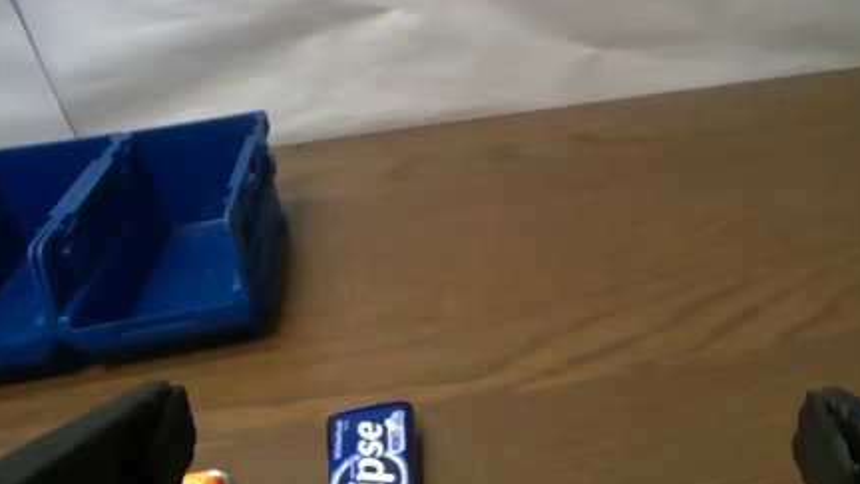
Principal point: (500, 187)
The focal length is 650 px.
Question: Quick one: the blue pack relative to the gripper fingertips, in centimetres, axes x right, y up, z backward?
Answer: (-5.3, -8.4, -17.2)

